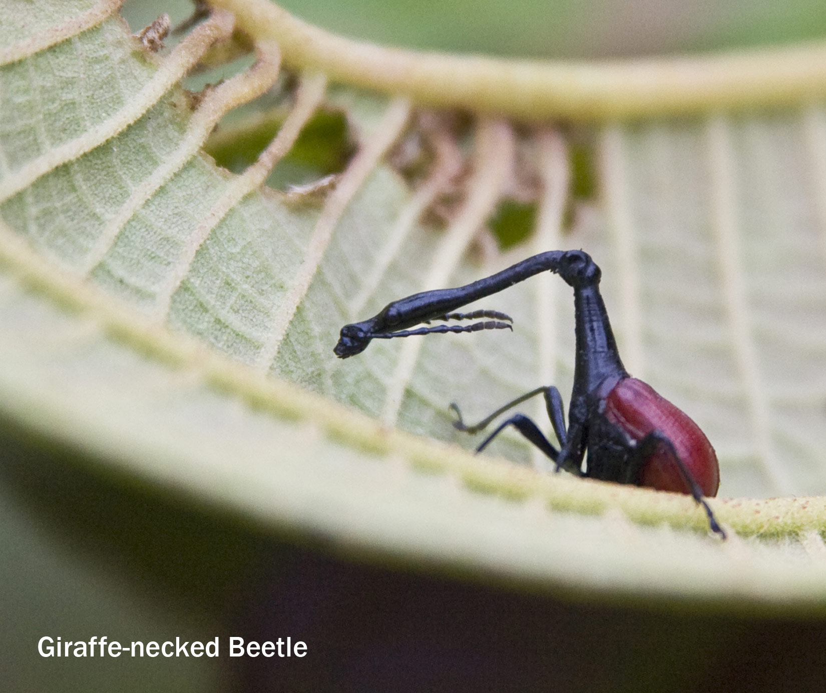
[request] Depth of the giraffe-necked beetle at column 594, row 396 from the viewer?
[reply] 5.5 centimeters
